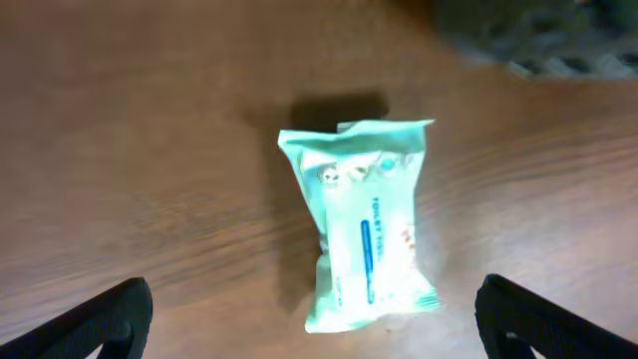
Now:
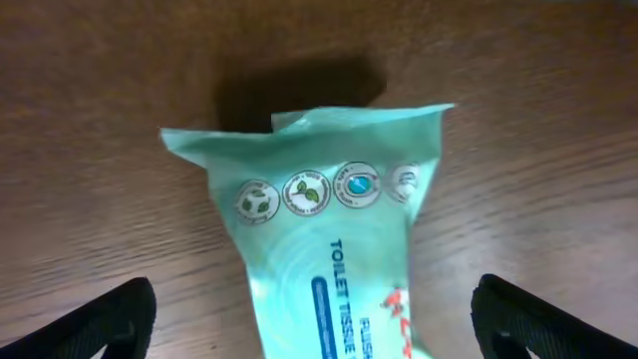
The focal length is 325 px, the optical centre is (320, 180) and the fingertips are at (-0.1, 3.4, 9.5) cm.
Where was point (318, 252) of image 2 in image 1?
[365, 204]
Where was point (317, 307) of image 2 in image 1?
[363, 238]
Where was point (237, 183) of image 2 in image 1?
[320, 163]
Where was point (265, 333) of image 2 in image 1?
[334, 255]
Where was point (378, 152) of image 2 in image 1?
[396, 146]
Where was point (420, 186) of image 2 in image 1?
[417, 166]
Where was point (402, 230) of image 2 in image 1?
[411, 191]
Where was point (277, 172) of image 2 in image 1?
[341, 156]
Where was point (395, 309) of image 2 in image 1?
[406, 239]
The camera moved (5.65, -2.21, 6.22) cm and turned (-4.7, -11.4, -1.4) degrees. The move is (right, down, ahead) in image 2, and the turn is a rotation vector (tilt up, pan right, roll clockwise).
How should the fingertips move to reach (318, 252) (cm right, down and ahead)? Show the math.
Match in image 1: (365, 204)
Lens distortion: small
Without the rotation = (365, 204) rotated by (4.7, 11.4, 1.4) degrees = (433, 180)
Shift in x = 433 − 318 = 115 px
Pixels from centre = 433 − 320 = 113 px
Depth = (focal length × move right − pixels from centre × move ahead) / shift = (325 × 5.65 − 113 × 6.22) / 115 = (1836.25 − 702.86) / 115 = 1133.39 / 115 = 9.9 cm
Right of the camera = (x − centre x) × depth / focal length = (318 − 320) × 9.9 / 325 = -0.1 cm
Down from the camera = (y − centre y) × depth / focal length = (252 − 180) × 9.9 / 325 = 2.2 cm
Offset = (right, down, depth) − fingertips = (-0.1, 2.2, 9.9) − (-0.1, 3.4, 9.5) = (0.0, -1.2, 0.4) cm
Between the fingers? maybe
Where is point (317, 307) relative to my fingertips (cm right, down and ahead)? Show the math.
Match in image 1: (363, 238)
Lens distortion: small
Without the rotation = (363, 238) rotated by (4.7, 11.4, 1.4) degrees = (429, 215)
Shift in x = 429 − 317 = 112 px
Pixels from centre = 429 − 320 = 109 px
Depth = (focal length × move right − pixels from centre × move ahead) / shift = (325 × 5.65 − 109 × 6.22) / 112 = (1836.25 − 677.98) / 112 = 1158.27 / 112 = 10.3 cm
Right of the camera = (x − centre x) × depth / focal length = (317 − 320) × 10.3 / 325 = -0.1 cm
Down from the camera = (y − centre y) × depth / focal length = (307 − 180) × 10.3 / 325 = 4.0 cm
Offset = (right, down, depth) − fingertips = (-0.1, 4.0, 10.3) − (-0.1, 3.4, 9.5) = (0.0, 0.6, 0.8) cm
Between the fingers? maybe
